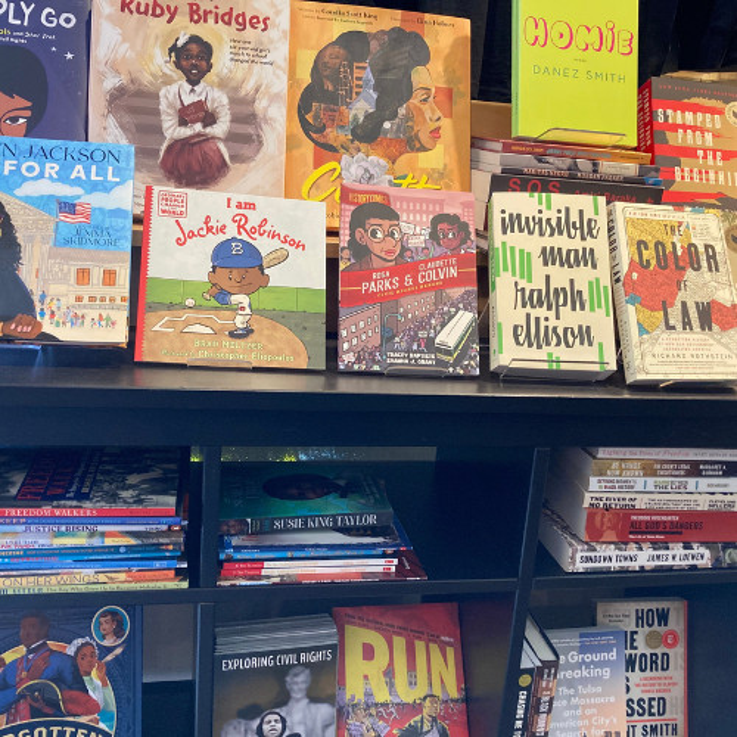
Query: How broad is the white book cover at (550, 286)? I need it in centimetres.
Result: Around 12.8 centimetres, I'd say.
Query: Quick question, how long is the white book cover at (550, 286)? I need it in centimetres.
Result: My estimate is 19.7 centimetres.
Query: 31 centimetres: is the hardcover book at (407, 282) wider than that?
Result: No.
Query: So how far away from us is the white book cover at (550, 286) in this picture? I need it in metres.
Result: Estimated at 1.225 metres.
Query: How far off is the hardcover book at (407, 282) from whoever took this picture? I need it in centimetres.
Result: Estimated at 121.7 centimetres.
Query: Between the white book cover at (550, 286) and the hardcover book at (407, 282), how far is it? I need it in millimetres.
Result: 154 millimetres
